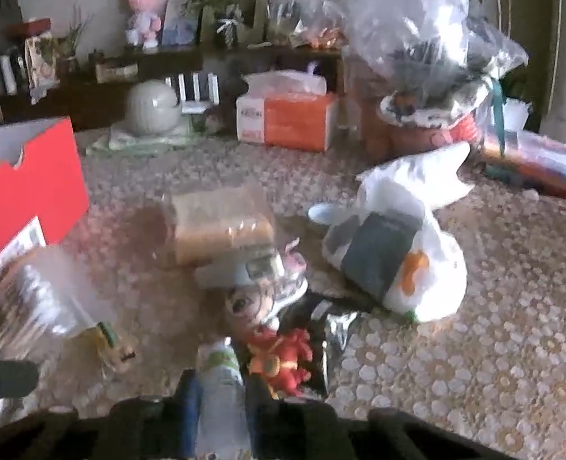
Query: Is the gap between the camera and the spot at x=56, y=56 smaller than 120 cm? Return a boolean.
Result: false
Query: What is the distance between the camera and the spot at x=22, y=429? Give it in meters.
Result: approximately 0.066 m
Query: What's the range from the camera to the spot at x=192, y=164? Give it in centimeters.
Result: approximately 53.6 cm
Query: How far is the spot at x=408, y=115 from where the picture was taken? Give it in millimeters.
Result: approximately 496 mm
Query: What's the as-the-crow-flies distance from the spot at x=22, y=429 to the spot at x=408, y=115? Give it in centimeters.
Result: approximately 51.3 cm
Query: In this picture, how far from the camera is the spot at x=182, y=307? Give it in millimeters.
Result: approximately 299 mm
